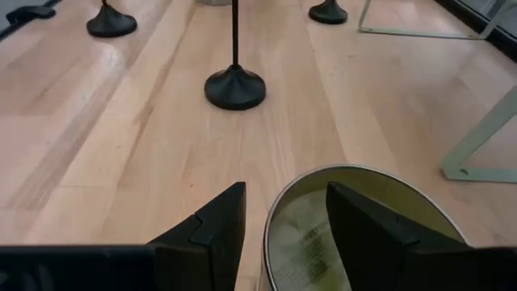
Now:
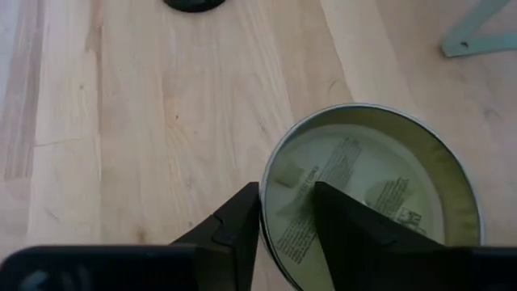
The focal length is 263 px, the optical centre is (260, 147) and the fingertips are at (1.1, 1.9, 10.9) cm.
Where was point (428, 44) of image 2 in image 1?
[430, 166]
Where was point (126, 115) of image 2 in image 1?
[147, 176]
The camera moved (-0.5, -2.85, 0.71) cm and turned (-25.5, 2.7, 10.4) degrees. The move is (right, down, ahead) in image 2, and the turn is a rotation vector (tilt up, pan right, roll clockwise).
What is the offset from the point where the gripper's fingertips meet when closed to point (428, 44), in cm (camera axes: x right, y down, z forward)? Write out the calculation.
Match in image 1: (430, 166)
Lens distortion: small
Without the rotation = (430, 166) rotated by (25.5, -2.7, -10.4) degrees = (418, 12)
Parallax in y = 12 - 44 = -32 px
Pixels from centre = 12 - 147 = -135 px
Depth = (focal length * move down - pixels from centre * move ahead) / parallax = (263 * (-2.85) - (-135) * 0.71) / (-32) = (-749.55 - (-95.85)) / (-32) = -653.7 / (-32) = 20.4 cm
Right of the camera ≈ 13.2 cm
Down from the camera ≈ -8.1 cm
From the fingertips = (right, down, depth) - fingertips = (13.2, -8.1, 20.4) - (1.1, 1.9, 10.9) = (12.1, -10.0, 9.5) cm
Would the fingertips close on that exact spot? no
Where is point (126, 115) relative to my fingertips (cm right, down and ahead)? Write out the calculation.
Match in image 1: (147, 176)
Lens distortion: small
Without the rotation = (147, 176) rotated by (25.5, -2.7, -10.4) degrees = (124, 79)
Parallax in y = 79 - 115 = -36 px
Pixels from centre = 79 - 147 = -68 px
Depth = (focal length * move down - pixels from centre * move ahead) / parallax = (263 * (-2.85) - (-68) * 0.71) / (-36) = (-749.55 - (-48.28)) / (-36) = -701.27 / (-36) = 19.5 cm
Right of the camera ≈ -10.1 cm
Down from the camera ≈ -2.4 cm
From the fingertips = (right, down, depth) - fingertips = (-10.1, -2.4, 19.5) - (1.1, 1.9, 10.9) = (-11.2, -4.3, 8.6) cm
Would the fingertips close on that exact spot? no
